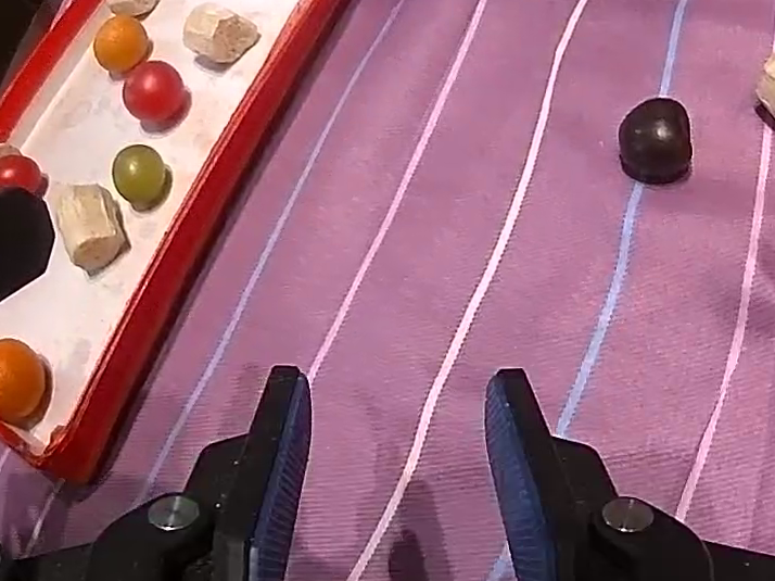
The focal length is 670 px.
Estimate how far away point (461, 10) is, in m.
0.289
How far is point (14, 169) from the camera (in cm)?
32.2
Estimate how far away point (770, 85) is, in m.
0.205
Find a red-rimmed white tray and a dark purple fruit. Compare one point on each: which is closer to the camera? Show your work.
Red-rimmed white tray: pixel (227, 158), depth ≈ 26.2 cm
Dark purple fruit: pixel (655, 139), depth ≈ 20.7 cm
Compare the depths: 20.7 < 26.2
Closer: dark purple fruit
